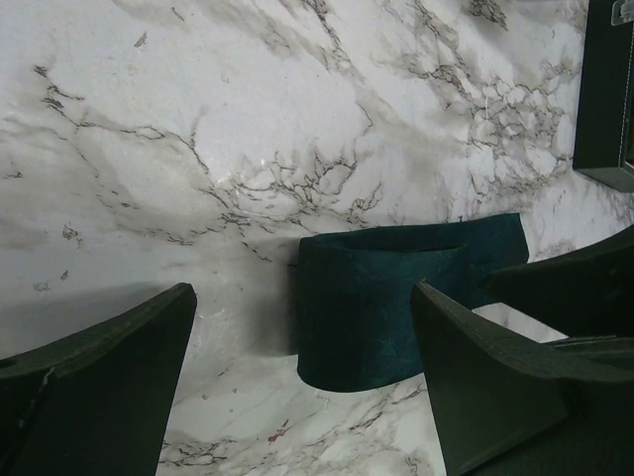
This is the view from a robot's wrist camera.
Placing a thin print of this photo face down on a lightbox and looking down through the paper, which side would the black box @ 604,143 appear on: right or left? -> Left.
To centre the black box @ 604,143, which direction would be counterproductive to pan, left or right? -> Left.
